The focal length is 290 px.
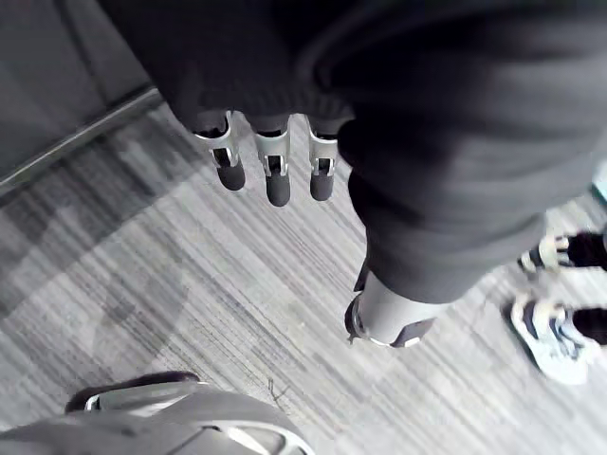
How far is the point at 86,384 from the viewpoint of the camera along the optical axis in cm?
42.9

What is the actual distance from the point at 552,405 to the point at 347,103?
91.5cm

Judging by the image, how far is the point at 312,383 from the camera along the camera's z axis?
51.8cm

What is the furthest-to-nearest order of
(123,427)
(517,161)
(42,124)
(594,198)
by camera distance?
(594,198) → (42,124) → (123,427) → (517,161)

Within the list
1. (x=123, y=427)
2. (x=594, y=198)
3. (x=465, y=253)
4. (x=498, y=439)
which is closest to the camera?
(x=465, y=253)

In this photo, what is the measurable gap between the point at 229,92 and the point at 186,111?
25 mm

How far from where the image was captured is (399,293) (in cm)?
10.3

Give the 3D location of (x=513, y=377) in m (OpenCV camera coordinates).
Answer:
(0.454, 0.314, 0.651)

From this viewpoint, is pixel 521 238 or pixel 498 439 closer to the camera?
pixel 521 238

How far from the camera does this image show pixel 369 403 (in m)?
0.541

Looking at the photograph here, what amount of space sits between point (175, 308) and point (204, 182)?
0.733 ft

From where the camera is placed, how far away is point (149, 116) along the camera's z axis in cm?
49.6

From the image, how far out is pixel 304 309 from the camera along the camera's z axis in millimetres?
544

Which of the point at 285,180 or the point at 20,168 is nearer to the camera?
the point at 285,180

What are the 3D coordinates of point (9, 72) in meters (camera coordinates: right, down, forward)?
(-0.322, -0.176, 0.298)

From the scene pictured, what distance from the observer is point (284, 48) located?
0.061 metres

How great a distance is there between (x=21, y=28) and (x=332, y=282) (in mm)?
520

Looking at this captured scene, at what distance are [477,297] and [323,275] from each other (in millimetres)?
377

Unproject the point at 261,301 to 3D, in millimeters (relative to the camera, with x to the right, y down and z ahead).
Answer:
(-92, 117, 524)

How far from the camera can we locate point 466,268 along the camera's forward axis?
8.3 centimetres

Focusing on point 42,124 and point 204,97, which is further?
point 42,124

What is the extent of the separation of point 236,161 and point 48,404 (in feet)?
1.660

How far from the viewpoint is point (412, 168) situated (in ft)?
0.195
